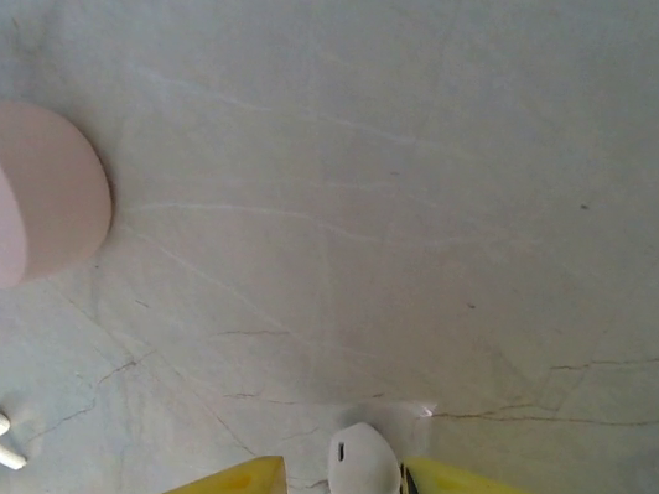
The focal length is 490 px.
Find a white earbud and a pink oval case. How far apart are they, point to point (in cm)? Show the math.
White earbud: at (359, 464), depth: about 9.5 cm
Pink oval case: at (19, 192), depth: about 9.5 cm
Difference in the image plane: about 8.6 cm
Depth difference = 9.5 - 9.5 = 0.0 cm
Distance = sqrt(difference in the image plane^2 + depth difference^2) = sqrt(8.6^2 + 0.0^2) = 8.6 cm
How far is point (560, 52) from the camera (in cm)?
6.1
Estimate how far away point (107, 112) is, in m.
0.107
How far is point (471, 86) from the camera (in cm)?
6.8
